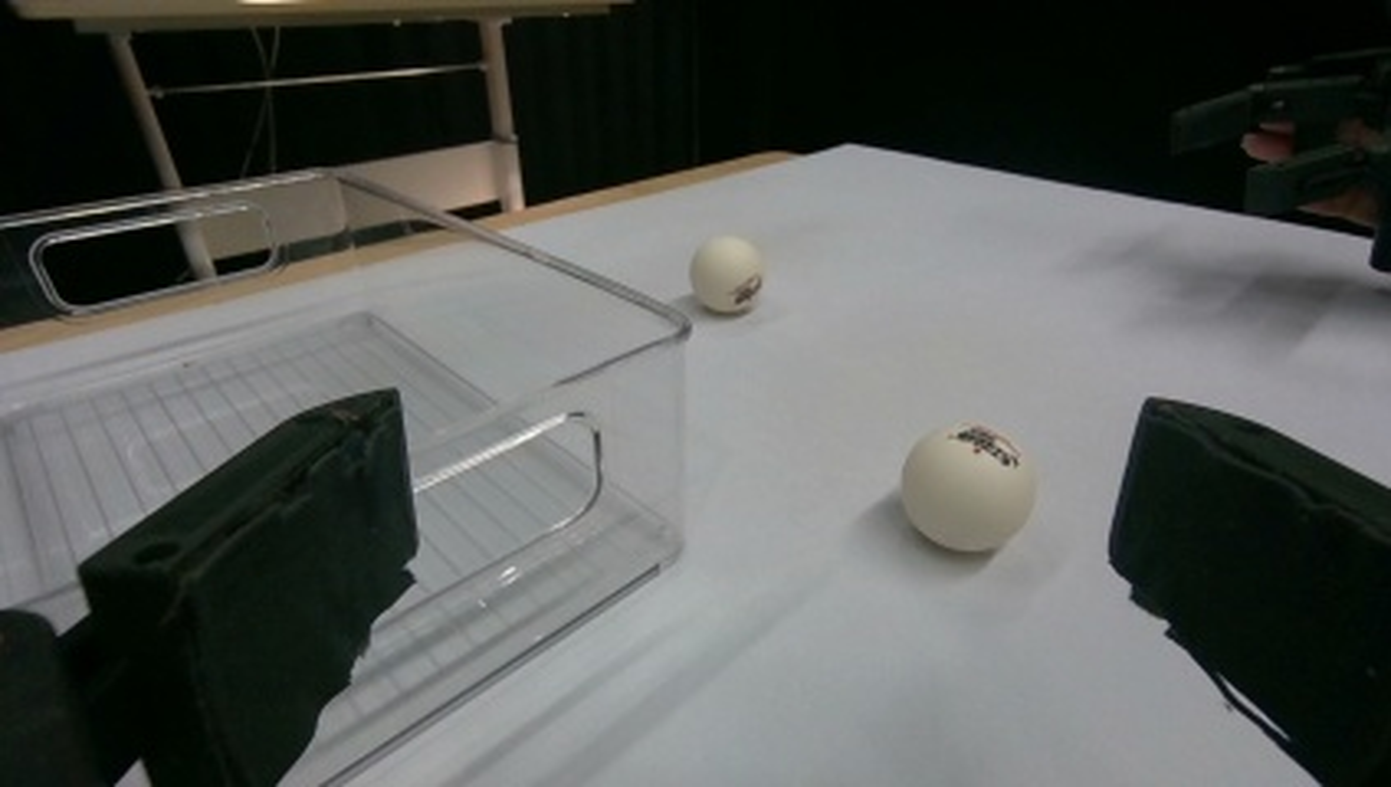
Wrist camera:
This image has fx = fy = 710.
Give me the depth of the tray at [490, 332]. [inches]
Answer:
~11.2 in
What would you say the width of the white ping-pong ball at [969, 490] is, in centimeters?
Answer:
~3.7 cm
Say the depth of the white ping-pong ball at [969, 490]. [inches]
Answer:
~8.2 in
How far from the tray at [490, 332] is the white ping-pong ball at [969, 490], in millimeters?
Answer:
~188 mm
